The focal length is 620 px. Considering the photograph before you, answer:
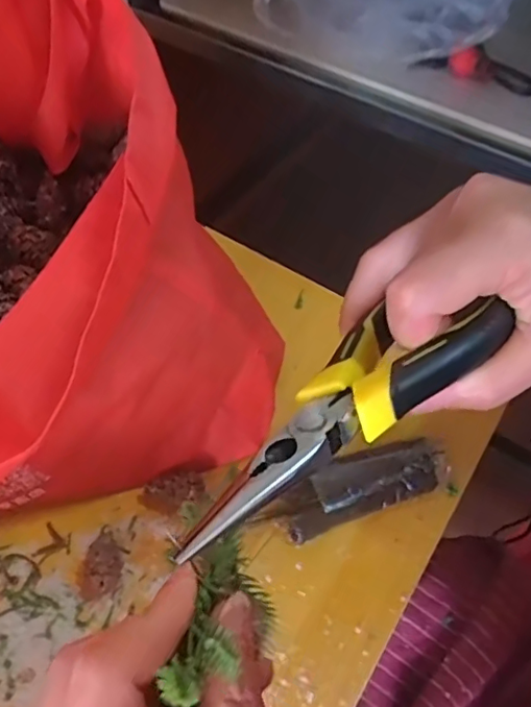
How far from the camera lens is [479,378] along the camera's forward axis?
0.681ft

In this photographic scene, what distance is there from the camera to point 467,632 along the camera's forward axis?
1.272 feet

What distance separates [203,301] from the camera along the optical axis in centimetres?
37.3

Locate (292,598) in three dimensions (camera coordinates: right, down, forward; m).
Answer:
(0.016, 0.145, 0.366)

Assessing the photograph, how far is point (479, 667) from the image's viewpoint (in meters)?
0.375

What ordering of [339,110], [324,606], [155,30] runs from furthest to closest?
[155,30] > [339,110] > [324,606]

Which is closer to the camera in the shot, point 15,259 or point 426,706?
point 426,706

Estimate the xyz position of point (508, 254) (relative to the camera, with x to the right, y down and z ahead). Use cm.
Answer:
(7.6, -3.1, 19.6)

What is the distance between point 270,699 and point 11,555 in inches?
6.76

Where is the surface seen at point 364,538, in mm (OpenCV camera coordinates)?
(63, 118, 395)

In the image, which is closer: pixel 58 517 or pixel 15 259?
pixel 58 517

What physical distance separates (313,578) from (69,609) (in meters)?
0.143

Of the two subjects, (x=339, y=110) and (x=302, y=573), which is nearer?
(x=302, y=573)

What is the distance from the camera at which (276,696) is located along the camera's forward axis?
0.333m

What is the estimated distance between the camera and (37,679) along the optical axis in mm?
324

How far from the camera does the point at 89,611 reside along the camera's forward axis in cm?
35.0

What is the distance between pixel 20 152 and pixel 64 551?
29.3 cm

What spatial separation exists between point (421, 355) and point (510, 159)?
465 mm

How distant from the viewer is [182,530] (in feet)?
1.258

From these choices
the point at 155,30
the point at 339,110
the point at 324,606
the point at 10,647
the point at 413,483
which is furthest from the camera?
the point at 155,30

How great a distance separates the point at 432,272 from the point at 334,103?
0.509 metres

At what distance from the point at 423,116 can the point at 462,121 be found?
1.51 inches

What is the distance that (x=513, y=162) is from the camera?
58.8cm
